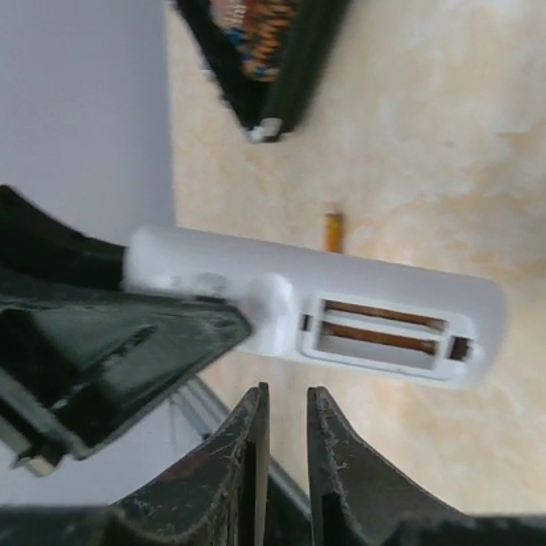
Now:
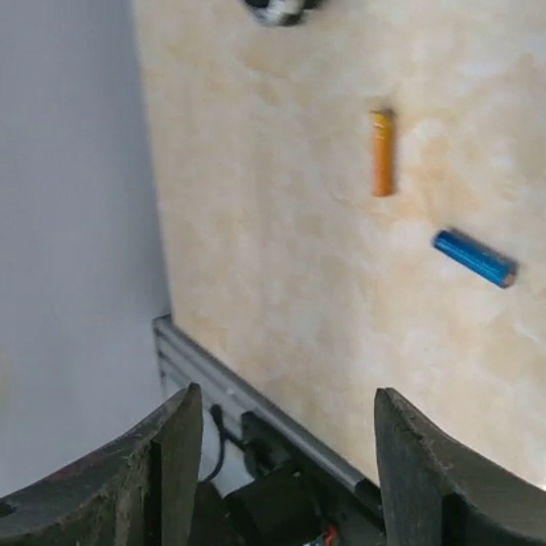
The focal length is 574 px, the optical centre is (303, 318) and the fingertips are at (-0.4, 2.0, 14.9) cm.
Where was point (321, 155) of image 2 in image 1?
[295, 239]
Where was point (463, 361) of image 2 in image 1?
[384, 416]
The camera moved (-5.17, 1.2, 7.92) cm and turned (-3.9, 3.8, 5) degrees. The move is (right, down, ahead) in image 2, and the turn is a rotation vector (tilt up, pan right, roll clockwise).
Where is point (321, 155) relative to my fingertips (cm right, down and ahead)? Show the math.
Same point in image 1: (295, 239)
Lens distortion: small
With the camera's turn undone = (295, 239) rotated by (3.9, -3.8, -5) degrees = (248, 201)
Shift in x = 248 − 321 = -73 px
Pixels from centre = 248 − 303 = -55 px
Depth = (focal length × move right − pixels from centre × move ahead) ÷ shift = (574 × (-5.17) − (-55) × 7.92) ÷ (-73) = (-2967.58 − (-435.6)) ÷ (-73) = -2531.98 ÷ (-73) = 34.7 cm
Right of the camera = (x − centre x) × depth ÷ focal length = (321 − 303) × 34.7 ÷ 574 = 1.1 cm
Down from the camera = (y − centre y) × depth ÷ focal length = (155 − 318) × 34.7 ÷ 574 = -9.9 cm
Offset = (right, down, depth) − fingertips = (1.1, -9.9, 34.7) − (-0.4, 2.0, 14.9) = (1.5, -11.9, 19.8) cm
Would closing now pinch that exact spot? no
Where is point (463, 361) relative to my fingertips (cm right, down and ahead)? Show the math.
Same point in image 1: (384, 416)
Lens distortion: small
With the camera's turn undone = (384, 416) rotated by (3.9, -3.8, -5) degrees = (351, 370)
Shift in x = 351 − 463 = -112 px
Pixels from centre = 351 − 303 = 48 px
Depth = (focal length × move right − pixels from centre × move ahead) ÷ shift = (574 × (-5.17) − 48 × 7.92) ÷ (-112) = (-2967.58 − 380.16) ÷ (-112) = -3347.74 ÷ (-112) = 29.9 cm
Right of the camera = (x − centre x) × depth ÷ focal length = (463 − 303) × 29.9 ÷ 574 = 8.3 cm
Down from the camera = (y − centre y) × depth ÷ focal length = (361 − 318) × 29.9 ÷ 574 = 2.2 cm
Offset = (right, down, depth) − fingertips = (8.3, 2.2, 29.9) − (-0.4, 2.0, 14.9) = (8.7, 0.2, 15.0) cm
Would closing now pinch that exact spot? no
